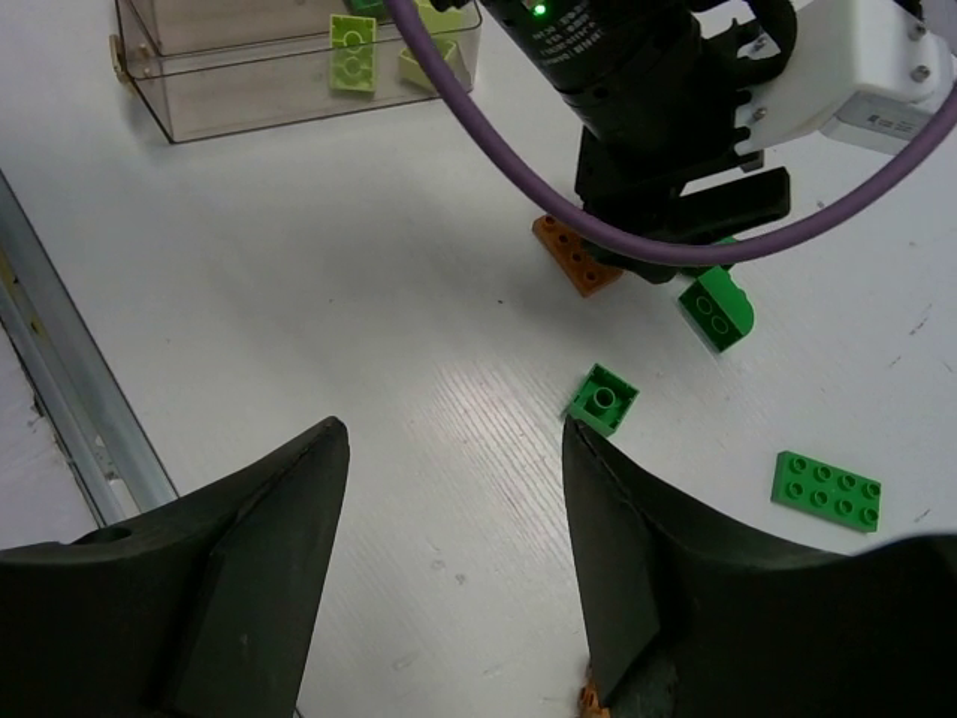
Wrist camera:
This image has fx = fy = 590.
quick one: does the small green brick at 842,497 move right or left to get to the orange lego at 589,275? left
can you tell me if the small green brick at 842,497 is down or up from the orange lego at 589,275 in the picture? down
